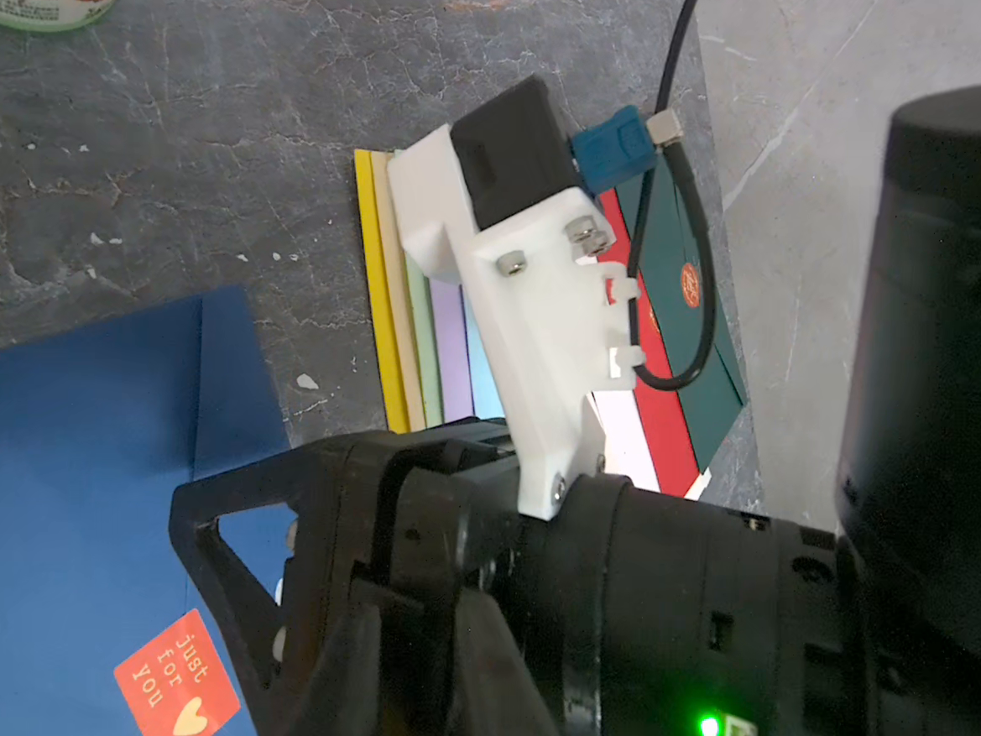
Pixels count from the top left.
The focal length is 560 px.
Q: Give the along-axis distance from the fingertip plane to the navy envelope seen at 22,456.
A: 6cm more.
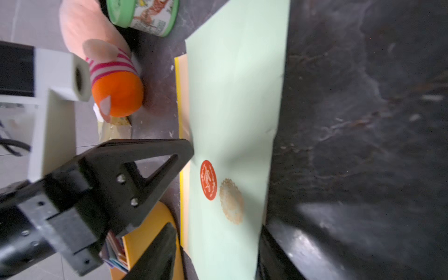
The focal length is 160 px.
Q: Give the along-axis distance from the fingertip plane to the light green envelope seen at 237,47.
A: 6cm more.
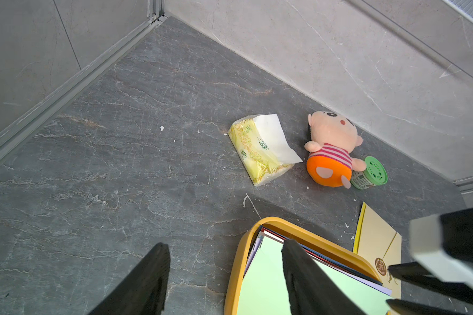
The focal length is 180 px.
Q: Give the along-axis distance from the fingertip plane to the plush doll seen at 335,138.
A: 30cm more.
